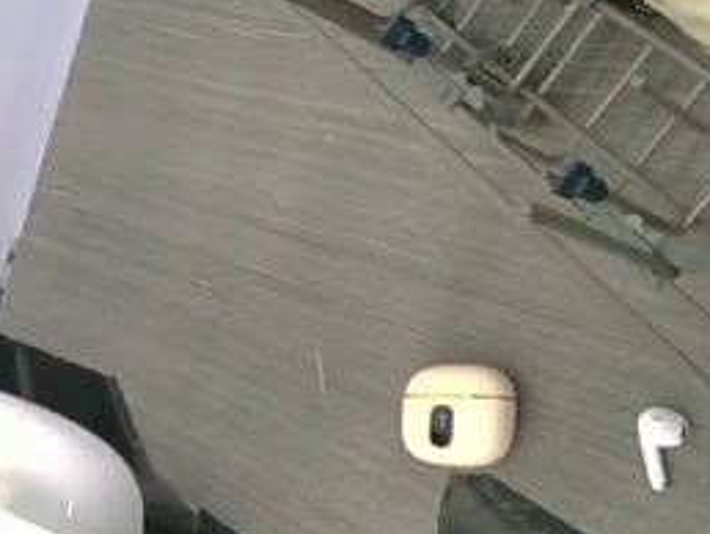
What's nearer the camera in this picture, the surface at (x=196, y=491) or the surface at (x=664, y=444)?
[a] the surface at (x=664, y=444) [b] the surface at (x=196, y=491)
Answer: a
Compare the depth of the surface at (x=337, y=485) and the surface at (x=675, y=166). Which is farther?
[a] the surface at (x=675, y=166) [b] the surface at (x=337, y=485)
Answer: b
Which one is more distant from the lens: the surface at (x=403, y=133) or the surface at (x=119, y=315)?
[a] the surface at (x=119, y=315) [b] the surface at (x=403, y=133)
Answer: a
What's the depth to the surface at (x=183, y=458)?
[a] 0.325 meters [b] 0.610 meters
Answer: b
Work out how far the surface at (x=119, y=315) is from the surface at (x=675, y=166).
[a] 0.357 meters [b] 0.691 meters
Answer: a
